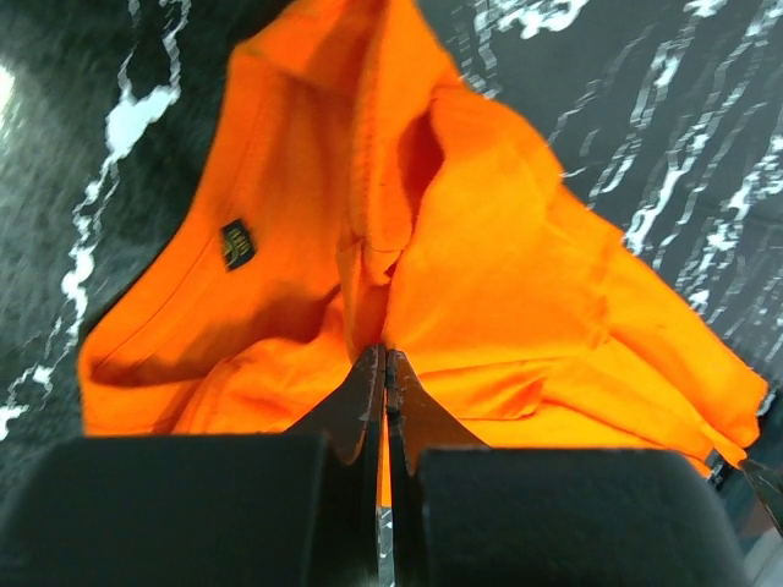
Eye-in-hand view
longest extent of the small dark label located at 237,243 ... 16 millimeters
estimated width of the small dark label located at 237,243 ... 11 millimeters
